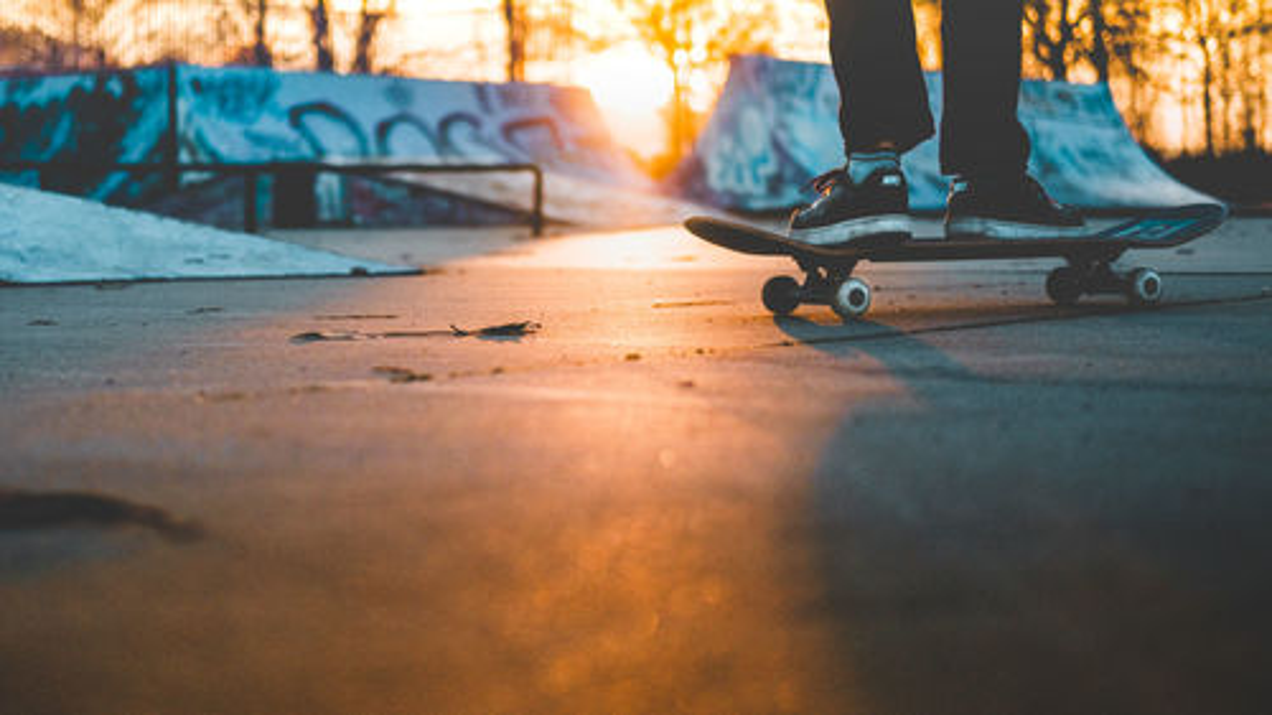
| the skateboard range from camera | 8 feet. |
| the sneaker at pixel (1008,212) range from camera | 8 feet. |
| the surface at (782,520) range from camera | 5 feet. |
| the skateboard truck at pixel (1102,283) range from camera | 9 feet. |
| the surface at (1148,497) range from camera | 5 feet. |
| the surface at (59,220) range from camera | 12 feet. |
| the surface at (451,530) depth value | 4 feet. |
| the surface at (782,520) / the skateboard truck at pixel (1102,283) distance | 4 feet. |
